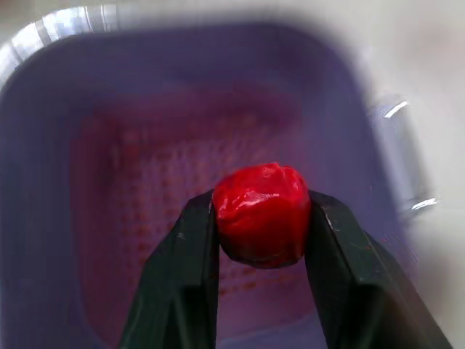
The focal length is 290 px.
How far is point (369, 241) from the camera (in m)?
0.065
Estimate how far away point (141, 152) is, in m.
0.165
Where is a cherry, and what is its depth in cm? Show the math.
Location: (261, 210)
Opposite edges: (255, 166), (273, 267)
Span in pixels = sqrt((273 - 255)**2 + (267 - 166)**2) = 103 px
Actual span ~ 2.8 cm
Depth = focal length * actual span / span in pixels = 290 * 2.8 / 103 = 7.9 cm
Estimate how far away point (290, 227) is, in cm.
7.4
